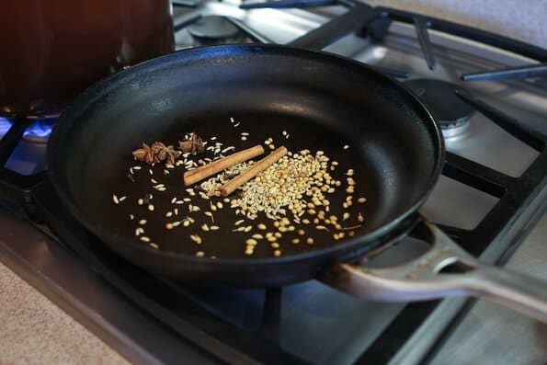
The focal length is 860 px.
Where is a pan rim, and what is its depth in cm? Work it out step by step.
Position in the image: (245, 261)
Opposite edges: (50, 176), (444, 156)
Size in pixels = sqrt((444 - 50)^2 + (176 - 156)^2) = 395 px
Actual size: about 23.3 cm
Distance = focal length * actual size / size in pixels = 860 * 23.3 / 395 = 50.7 cm
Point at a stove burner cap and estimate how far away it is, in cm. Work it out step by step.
Position in the image: (444, 104)
Opposite edges: (419, 79), (467, 128)
Size in pixels = sqrt((467 - 419)^2 + (128 - 79)^2) = 69 px
Actual size: about 5.6 cm
Distance = focal length * actual size / size in pixels = 860 * 5.6 / 69 = 69.8 cm
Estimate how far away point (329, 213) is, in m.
0.61
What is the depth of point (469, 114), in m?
0.71
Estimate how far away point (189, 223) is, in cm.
59.4
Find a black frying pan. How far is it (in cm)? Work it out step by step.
Position in the image: (263, 114)
Opposite edges: (48, 158), (442, 144)
Size in pixels = sqrt((442 - 48)^2 + (158 - 144)^2) = 394 px
Actual size: about 29.6 cm
Distance = focal length * actual size / size in pixels = 860 * 29.6 / 394 = 64.6 cm
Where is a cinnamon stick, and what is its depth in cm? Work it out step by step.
Position in the image: (221, 165)
Opposite edges: (183, 179), (263, 147)
Size in pixels = sqrt((263 - 183)^2 + (179 - 147)^2) = 86 px
Actual size: about 6.4 cm
Distance = focal length * actual size / size in pixels = 860 * 6.4 / 86 = 64.0 cm
